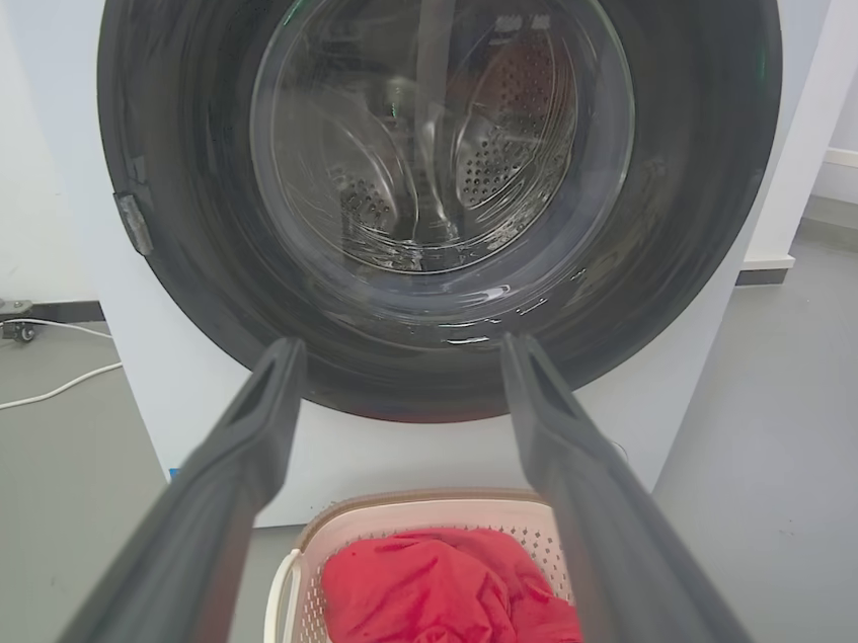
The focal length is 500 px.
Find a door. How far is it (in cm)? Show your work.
Location: (693, 169)
Endpoints: (113, 194), (755, 194)
Apparent size = 755 − 113 = 642 px
Real size ≈ 48.7 cm
Depth = focal length × real size / apparent size = 500 × 48.7 / 642 = 37.9 cm
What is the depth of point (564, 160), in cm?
43.9
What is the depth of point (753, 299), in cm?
117.8
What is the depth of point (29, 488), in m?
0.712
